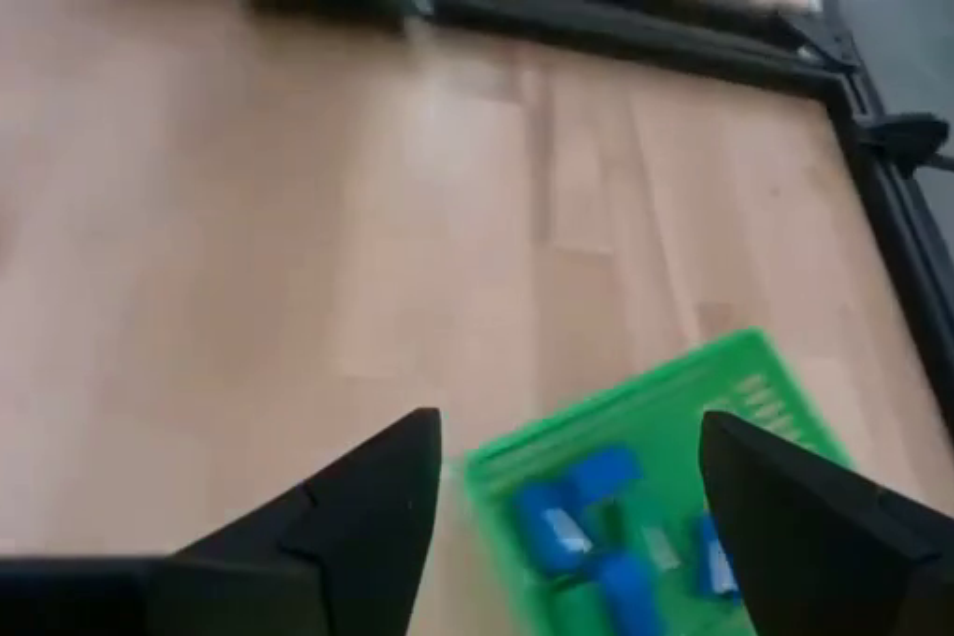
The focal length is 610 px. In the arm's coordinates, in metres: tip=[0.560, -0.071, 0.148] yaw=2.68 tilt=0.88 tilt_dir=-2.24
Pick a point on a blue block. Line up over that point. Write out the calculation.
Blue block: at (621, 571)
Spot straight below the gripper: (451, 565)
Offset right in the picture ~ 0.063 m
Offset up in the picture ~ -0.004 m
Picture right, in the arm's axes = (cos(yaw), sin(yaw)) = (cos(2.68), sin(2.68)) = (-0.895, 0.445)
Picture up, in the arm's axes = (-sin(yaw), cos(yaw)) = (-0.445, -0.895)
Move = offset right * picture right + offset up * picture up = 0.063 * (-0.895, 0.445) + (-0.004) * (-0.445, -0.895) = (-0.055, 0.032) m
Goal = tip + move = (0.560, -0.071) + (-0.055, 0.032) = (0.505, -0.039) m
Length of the move = sqrt((-0.055)**2 + 0.032**2) = 0.064 m
Lined up before moving (within 0.02 m)? 0.064 >= 0.02, so no
